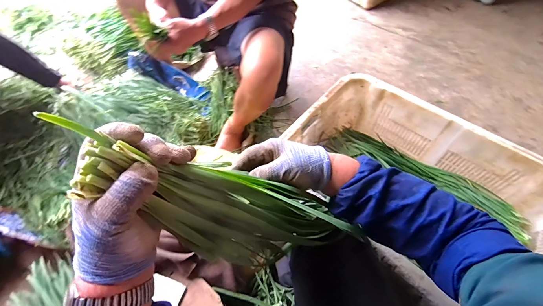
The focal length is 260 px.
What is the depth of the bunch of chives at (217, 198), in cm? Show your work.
Endpoints: (33, 112), (362, 238)
Physical size ≈ 39.2 cm
Size in pixels = √((362 − 33)² + (238 − 112)²) = 352 px
Depth = focal length × physical size ÷ size in pixels = 260 × 39.2 ÷ 352 = 29.0 cm
